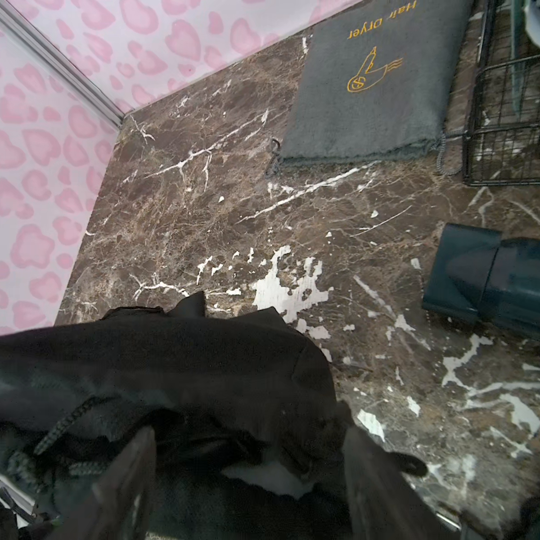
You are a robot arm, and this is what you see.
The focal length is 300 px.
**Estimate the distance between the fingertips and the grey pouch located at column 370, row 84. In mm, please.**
approx. 423mm

